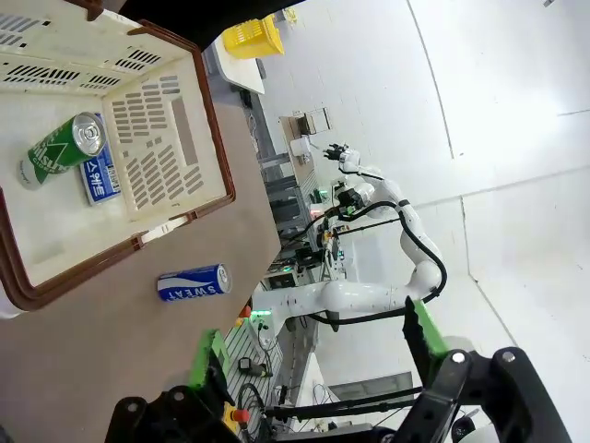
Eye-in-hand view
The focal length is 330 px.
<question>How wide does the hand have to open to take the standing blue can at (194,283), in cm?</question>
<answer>4.7 centimeters</answer>
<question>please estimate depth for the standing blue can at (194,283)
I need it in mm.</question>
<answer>546 millimeters</answer>
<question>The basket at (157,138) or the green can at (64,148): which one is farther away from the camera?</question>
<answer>the basket</answer>
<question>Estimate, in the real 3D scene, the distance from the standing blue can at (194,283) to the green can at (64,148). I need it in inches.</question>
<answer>12.8 inches</answer>
